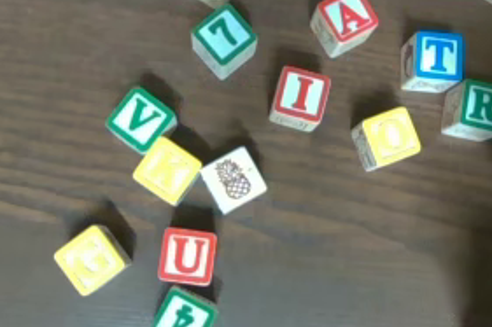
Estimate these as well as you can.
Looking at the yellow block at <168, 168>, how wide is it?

0.03 m

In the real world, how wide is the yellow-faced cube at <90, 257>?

0.03 m

